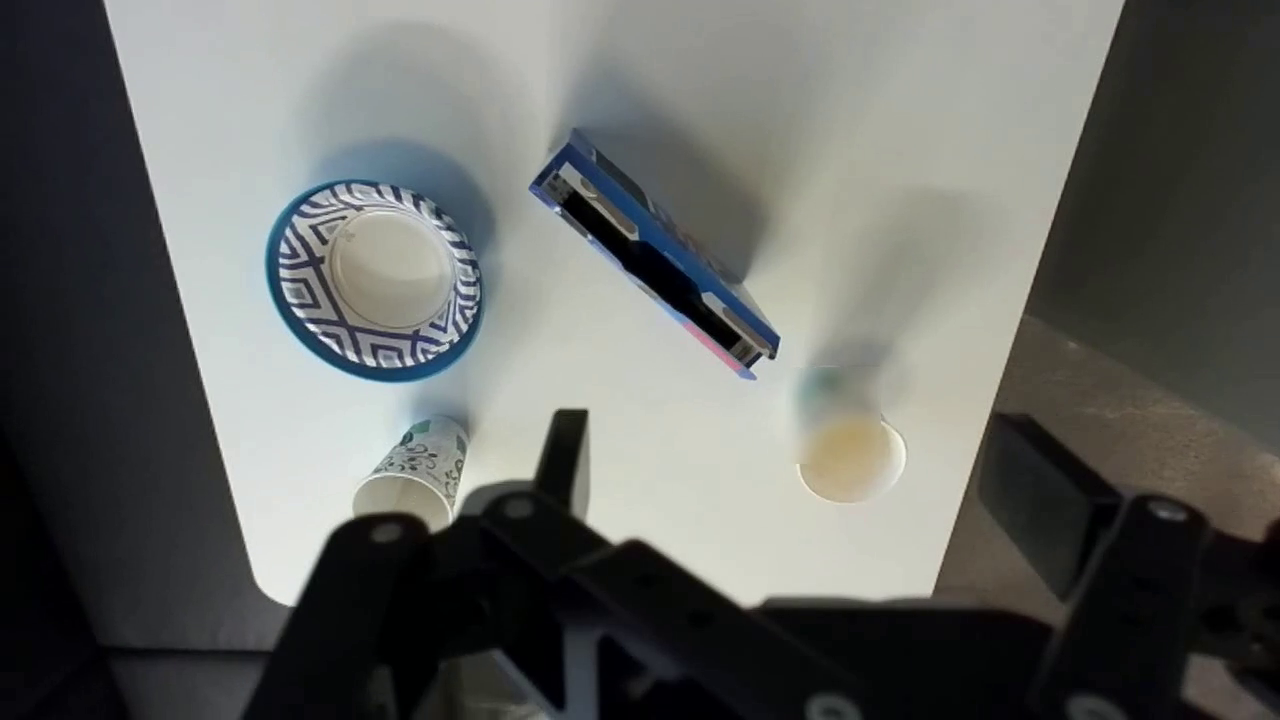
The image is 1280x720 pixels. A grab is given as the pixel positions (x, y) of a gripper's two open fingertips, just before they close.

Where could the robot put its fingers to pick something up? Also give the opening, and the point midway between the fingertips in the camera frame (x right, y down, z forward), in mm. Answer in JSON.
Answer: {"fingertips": [[642, 300], [709, 253]], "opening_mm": 58, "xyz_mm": [22, -59, 510]}

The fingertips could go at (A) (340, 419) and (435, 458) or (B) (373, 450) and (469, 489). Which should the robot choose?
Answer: B

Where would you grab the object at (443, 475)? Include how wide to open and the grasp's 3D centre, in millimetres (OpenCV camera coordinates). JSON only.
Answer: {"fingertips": [[376, 449], [467, 489]], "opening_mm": 86, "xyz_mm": [-196, 96, 651]}

